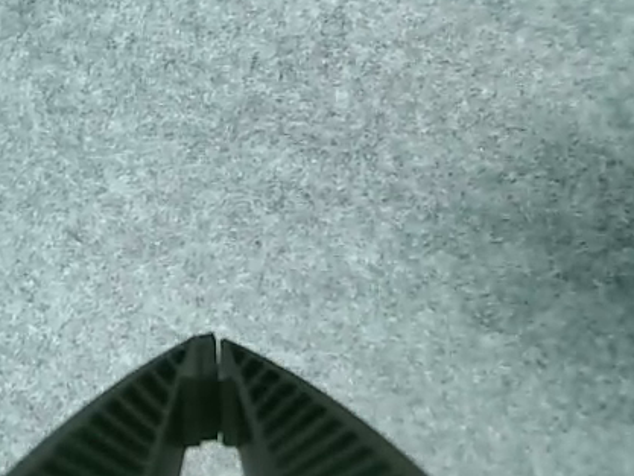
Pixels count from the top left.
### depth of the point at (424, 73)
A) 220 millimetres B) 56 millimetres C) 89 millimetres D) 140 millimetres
A

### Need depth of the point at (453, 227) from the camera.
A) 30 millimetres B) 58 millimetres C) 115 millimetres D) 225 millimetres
D

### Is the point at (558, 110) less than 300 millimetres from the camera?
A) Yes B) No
A

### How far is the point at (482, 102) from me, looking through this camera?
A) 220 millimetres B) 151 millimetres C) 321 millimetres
A

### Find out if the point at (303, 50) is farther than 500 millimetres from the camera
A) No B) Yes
A

